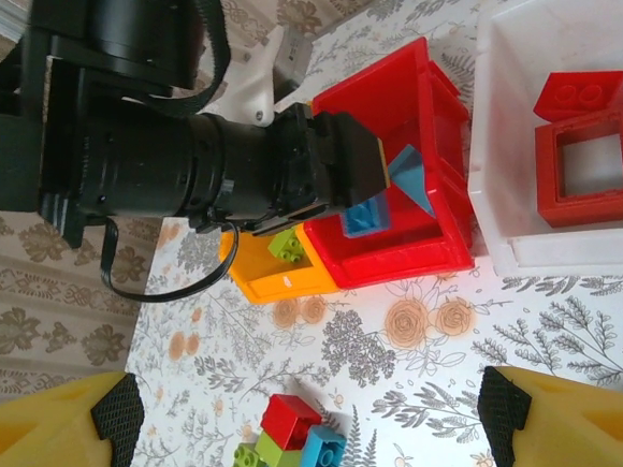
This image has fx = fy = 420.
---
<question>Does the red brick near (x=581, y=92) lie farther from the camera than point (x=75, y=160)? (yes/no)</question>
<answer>yes</answer>
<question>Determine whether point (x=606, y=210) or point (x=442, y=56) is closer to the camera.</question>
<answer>point (x=606, y=210)</answer>
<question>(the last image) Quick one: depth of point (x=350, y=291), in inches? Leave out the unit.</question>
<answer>15.7</answer>
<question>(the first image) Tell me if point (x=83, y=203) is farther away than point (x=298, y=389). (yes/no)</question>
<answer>no</answer>
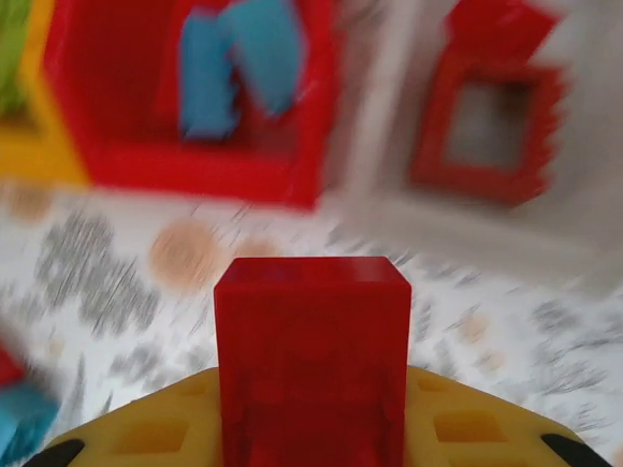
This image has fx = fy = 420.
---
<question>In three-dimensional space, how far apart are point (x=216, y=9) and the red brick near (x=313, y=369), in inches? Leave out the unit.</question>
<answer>9.9</answer>
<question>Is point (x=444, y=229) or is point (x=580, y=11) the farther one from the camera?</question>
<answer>point (x=580, y=11)</answer>
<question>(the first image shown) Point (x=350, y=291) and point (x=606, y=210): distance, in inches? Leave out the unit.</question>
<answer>8.4</answer>
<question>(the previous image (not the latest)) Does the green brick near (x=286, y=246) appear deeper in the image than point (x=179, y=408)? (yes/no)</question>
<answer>no</answer>
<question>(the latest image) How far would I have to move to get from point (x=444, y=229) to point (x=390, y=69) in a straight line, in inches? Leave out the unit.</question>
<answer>2.8</answer>
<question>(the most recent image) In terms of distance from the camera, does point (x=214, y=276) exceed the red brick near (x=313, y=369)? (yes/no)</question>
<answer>yes</answer>
